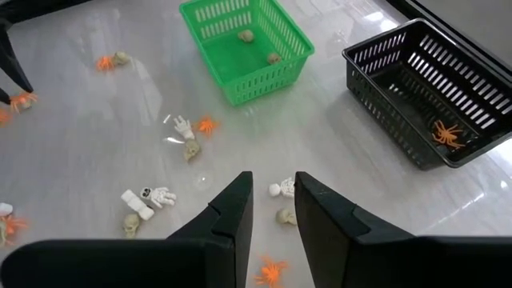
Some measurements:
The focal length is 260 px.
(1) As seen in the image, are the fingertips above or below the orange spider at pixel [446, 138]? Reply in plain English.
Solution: In the image, the fingertips are below the orange spider at pixel [446, 138].
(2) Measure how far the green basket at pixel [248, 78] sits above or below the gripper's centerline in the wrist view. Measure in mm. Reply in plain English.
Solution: The gripper-frame vertical offset from the gripper line to the green basket comes out to 23 millimetres up.
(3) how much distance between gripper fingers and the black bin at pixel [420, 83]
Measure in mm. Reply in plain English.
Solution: From the end effector fingertips to the black bin it is 293 millimetres.
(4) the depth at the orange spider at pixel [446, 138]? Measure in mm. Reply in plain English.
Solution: Along the camera's viewing axis, the orange spider at pixel [446, 138] is 274 millimetres out.
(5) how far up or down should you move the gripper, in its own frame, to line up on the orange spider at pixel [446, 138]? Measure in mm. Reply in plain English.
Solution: The up/down move of the end effector in its own frame that lines it up with the orange spider at pixel [446, 138] is 37 millimetres down.
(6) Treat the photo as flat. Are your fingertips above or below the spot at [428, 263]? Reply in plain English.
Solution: The fingertips appear above the spot at [428, 263] in the photo.
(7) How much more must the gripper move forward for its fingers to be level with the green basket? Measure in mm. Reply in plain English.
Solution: In the gripper's forward direction, the gap from the tips to the green basket measures 181 millimetres.
